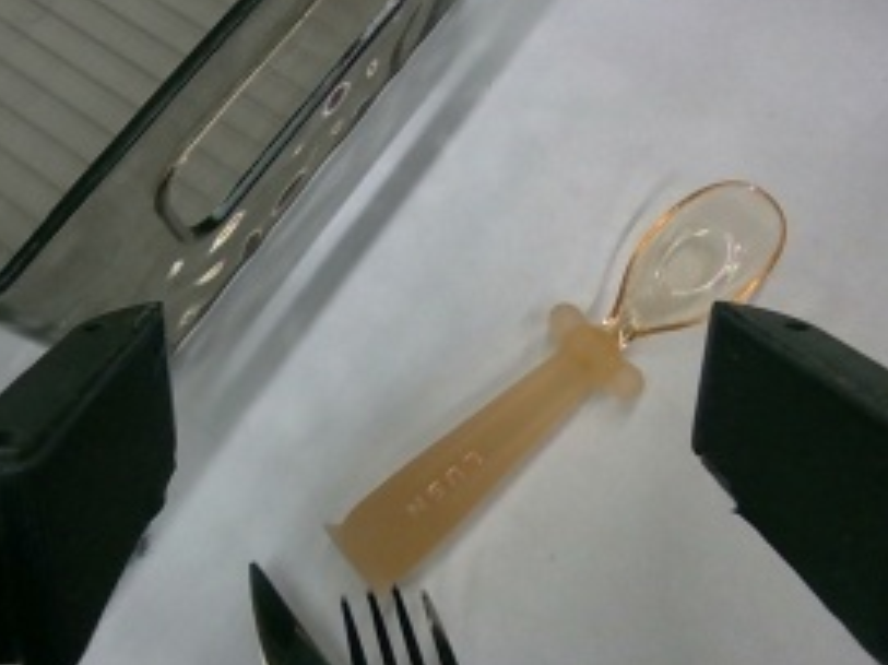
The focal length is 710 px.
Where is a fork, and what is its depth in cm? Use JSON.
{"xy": [411, 640], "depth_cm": 15.8}
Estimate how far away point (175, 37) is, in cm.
20.5
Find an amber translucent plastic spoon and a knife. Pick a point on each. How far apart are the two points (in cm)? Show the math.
Amber translucent plastic spoon: pixel (706, 253), depth ≈ 18.2 cm
Knife: pixel (280, 643), depth ≈ 15.1 cm
Offset in the image plane ≈ 13.5 cm
Depth offset = 18.2 − 15.1 = 3.1 cm
Distance = √(offset in the image plane² + depth offset²) = √(13.5² + 3.1²) = 13.9 cm
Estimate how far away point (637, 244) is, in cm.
18.4
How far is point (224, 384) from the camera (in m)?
0.177
